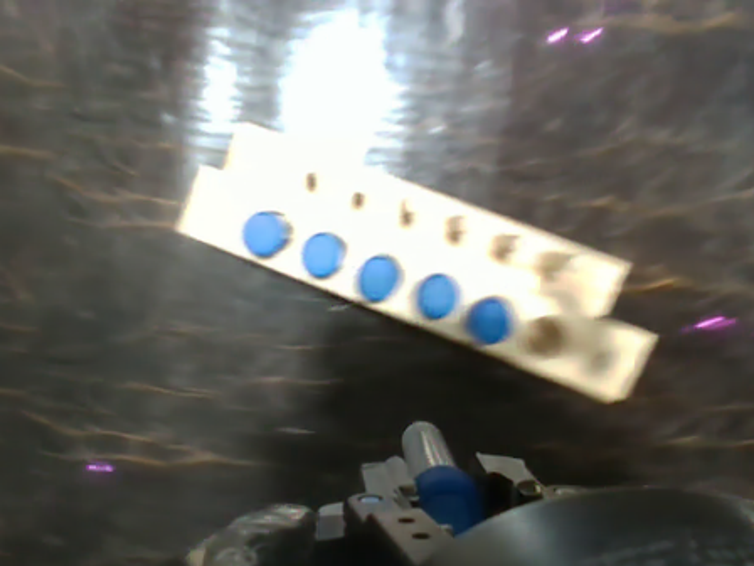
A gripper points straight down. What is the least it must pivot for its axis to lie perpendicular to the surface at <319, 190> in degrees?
6 degrees.
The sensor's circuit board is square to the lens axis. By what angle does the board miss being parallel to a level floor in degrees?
7 degrees.
